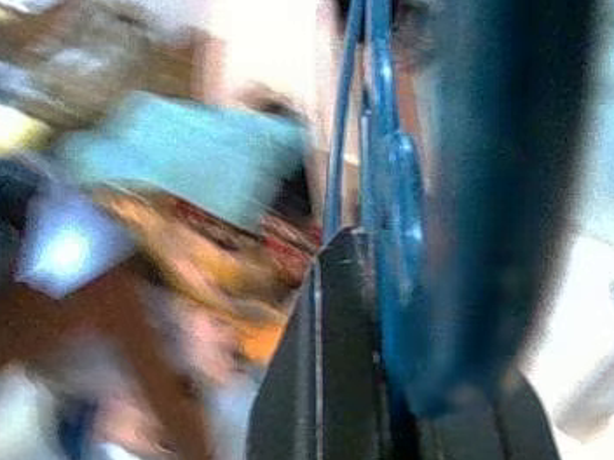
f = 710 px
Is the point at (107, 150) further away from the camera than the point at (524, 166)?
Yes
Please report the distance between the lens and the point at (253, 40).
35.9 inches
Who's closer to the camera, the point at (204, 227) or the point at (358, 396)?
The point at (358, 396)
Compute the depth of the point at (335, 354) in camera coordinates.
3.0 inches
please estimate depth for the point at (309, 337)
3.1 inches
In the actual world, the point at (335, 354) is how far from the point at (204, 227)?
33.0 inches
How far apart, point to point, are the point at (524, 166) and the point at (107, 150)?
34.7 inches
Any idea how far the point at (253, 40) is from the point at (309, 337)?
34.5 inches
